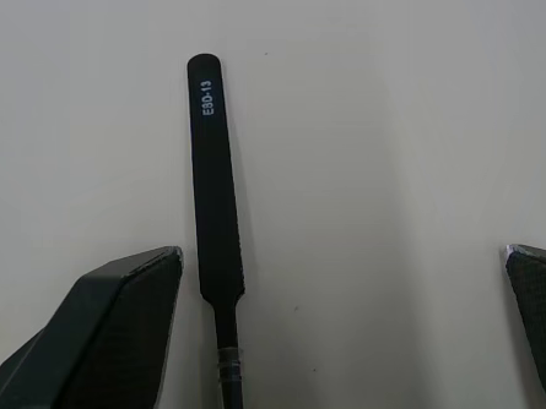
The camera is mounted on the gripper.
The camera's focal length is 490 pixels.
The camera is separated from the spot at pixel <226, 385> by 92mm.
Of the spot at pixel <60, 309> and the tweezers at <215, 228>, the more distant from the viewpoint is the tweezers at <215, 228>.
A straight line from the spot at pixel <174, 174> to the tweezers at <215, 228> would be 20mm long.
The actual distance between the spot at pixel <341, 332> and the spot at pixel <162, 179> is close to 54mm.
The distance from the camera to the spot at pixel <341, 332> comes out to 97mm.
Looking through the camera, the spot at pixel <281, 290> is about 102mm away.
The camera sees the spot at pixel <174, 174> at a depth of 115mm.
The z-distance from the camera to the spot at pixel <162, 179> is 114mm.
